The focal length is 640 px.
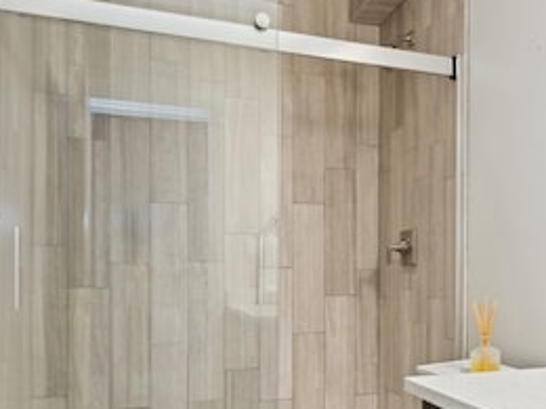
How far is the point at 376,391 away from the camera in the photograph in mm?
3029

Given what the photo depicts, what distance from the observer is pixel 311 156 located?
10.3 feet

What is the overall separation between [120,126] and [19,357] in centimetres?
75

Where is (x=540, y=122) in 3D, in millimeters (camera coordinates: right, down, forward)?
(824, -260, 1881)

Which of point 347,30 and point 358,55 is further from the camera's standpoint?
point 347,30

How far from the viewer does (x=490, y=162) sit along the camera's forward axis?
2184 millimetres

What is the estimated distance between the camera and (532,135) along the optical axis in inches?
75.5

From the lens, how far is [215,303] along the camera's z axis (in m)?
2.14

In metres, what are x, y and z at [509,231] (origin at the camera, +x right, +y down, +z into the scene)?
(0.79, 0.08, 2.02)

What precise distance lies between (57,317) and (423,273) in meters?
1.37

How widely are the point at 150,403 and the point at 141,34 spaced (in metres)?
1.15

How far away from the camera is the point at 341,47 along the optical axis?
95.6 inches

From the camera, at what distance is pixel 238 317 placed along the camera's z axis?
7.04 feet

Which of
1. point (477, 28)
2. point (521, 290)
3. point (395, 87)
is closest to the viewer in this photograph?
point (521, 290)

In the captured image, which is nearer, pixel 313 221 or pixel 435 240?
pixel 435 240

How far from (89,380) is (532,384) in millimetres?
1438

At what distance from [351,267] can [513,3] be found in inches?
58.5

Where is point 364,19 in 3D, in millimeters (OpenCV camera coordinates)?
(465, -895, 3221)

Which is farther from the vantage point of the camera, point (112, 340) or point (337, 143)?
point (337, 143)

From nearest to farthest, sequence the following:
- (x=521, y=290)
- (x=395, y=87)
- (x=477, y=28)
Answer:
(x=521, y=290) → (x=477, y=28) → (x=395, y=87)

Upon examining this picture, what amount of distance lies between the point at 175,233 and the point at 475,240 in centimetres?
104

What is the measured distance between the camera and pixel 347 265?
10.2 feet

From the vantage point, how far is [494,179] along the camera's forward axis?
7.04ft
